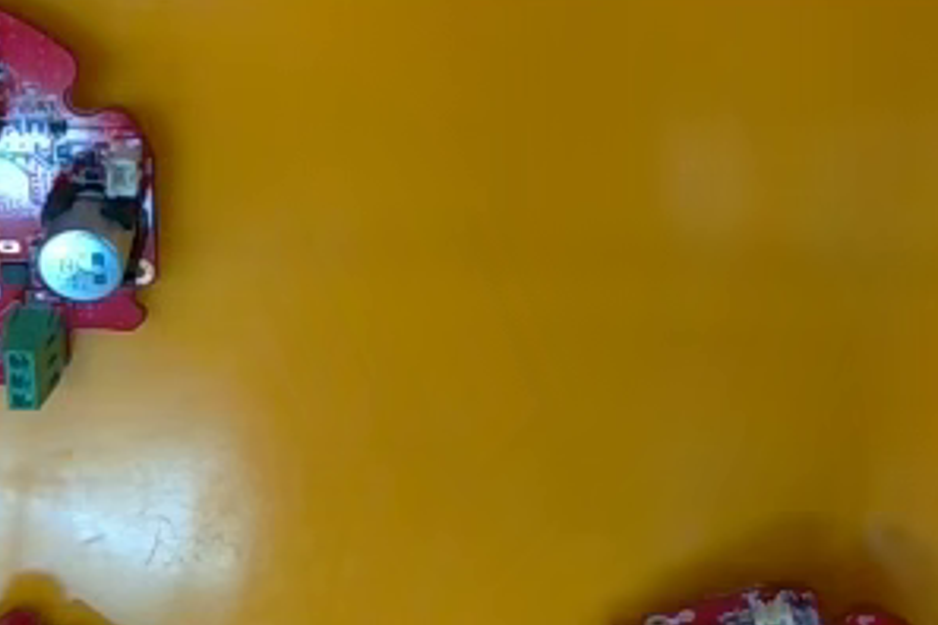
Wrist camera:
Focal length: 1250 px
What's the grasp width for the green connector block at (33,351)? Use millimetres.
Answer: 12
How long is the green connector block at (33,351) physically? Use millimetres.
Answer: 20
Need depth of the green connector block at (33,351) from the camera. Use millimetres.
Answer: 239
